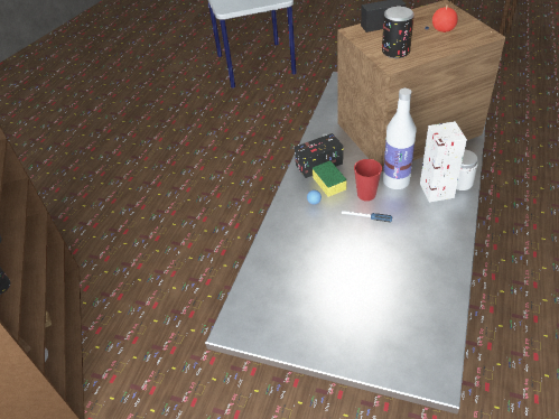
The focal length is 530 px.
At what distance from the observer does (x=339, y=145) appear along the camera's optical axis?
4.995 ft

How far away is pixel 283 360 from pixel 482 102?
0.930m

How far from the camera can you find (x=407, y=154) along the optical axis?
1393 millimetres

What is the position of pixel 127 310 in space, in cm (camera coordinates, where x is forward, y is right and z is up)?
(213.1, -59.0, -39.2)

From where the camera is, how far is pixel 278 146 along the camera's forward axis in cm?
275.1

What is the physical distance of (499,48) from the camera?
139.7cm

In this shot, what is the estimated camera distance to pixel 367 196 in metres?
1.447

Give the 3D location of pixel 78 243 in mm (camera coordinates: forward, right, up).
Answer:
(2396, -876, -146)

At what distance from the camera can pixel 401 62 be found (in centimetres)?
133.5

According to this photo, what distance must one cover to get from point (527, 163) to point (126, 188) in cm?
194.4

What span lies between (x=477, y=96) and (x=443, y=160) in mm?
295

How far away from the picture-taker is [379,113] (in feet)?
4.648

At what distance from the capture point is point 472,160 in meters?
1.400

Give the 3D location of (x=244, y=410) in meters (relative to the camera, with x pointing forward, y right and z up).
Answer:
(1.816, -0.113, -0.668)

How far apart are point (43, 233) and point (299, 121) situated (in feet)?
4.732

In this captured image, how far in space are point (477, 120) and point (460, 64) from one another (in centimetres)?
24.6

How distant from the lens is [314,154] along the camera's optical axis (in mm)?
1504
